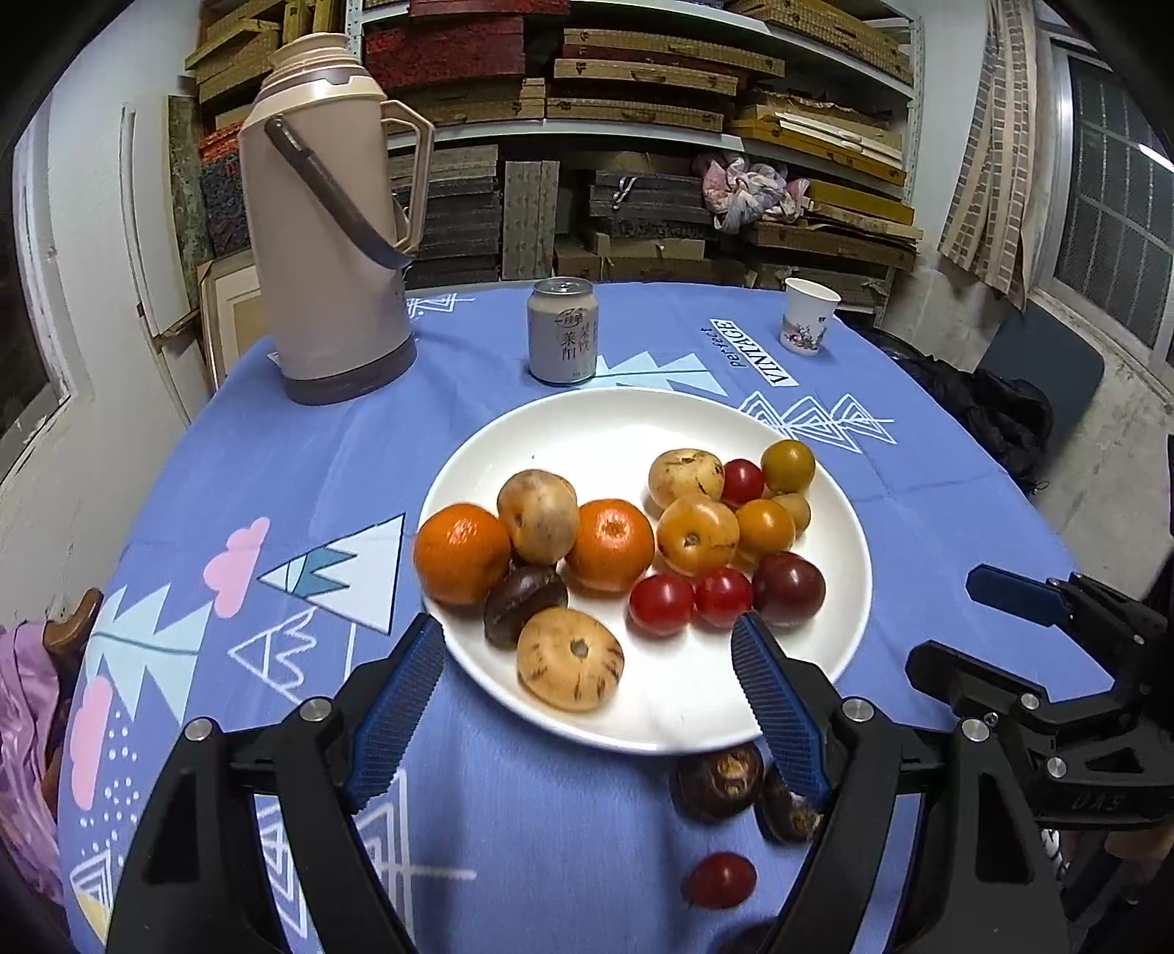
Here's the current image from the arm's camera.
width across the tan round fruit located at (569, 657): 4.5 centimeters
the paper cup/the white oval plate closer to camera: The white oval plate
